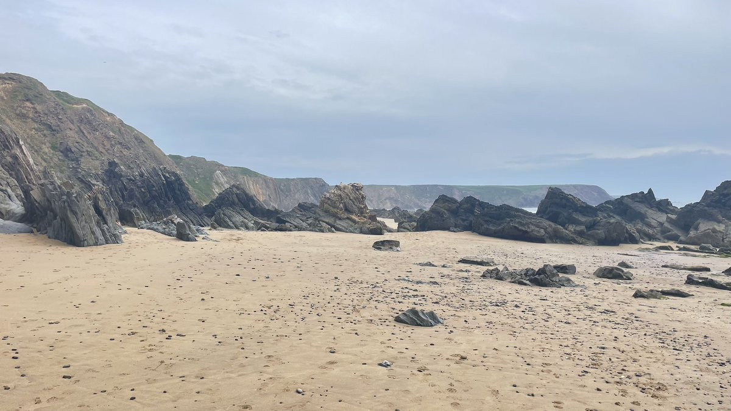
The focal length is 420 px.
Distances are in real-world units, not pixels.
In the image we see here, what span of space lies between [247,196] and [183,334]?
58.8 m

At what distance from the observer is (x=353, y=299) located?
1355cm

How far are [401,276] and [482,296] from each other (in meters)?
4.26

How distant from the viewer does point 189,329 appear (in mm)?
9688

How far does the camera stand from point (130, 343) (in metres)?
8.54

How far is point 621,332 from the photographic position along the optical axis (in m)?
11.2

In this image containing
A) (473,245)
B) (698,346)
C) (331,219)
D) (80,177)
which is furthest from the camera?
(80,177)

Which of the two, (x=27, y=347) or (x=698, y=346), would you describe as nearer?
(x=27, y=347)

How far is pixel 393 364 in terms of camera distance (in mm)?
8008

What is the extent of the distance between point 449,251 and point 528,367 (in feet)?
74.9

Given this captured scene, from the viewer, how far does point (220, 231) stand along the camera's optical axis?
126ft

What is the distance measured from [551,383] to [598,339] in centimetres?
393

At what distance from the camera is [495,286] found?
17375 millimetres

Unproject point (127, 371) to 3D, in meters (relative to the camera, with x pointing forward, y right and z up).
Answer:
(7.19, -4.09, -2.84)

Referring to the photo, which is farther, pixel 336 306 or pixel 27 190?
pixel 27 190

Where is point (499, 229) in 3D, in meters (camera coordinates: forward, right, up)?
(45.22, 14.41, -2.63)

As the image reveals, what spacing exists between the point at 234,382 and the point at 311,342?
2456 millimetres

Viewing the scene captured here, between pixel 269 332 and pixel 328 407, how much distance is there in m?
4.03

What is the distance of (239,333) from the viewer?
964 cm

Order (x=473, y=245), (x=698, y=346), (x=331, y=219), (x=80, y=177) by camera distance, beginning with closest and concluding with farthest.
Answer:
(x=698, y=346) → (x=473, y=245) → (x=331, y=219) → (x=80, y=177)

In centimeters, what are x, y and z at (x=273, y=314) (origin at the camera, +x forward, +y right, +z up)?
(1134, -249, -295)

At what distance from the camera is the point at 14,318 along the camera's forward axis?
9.62 m

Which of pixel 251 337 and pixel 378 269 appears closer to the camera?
pixel 251 337
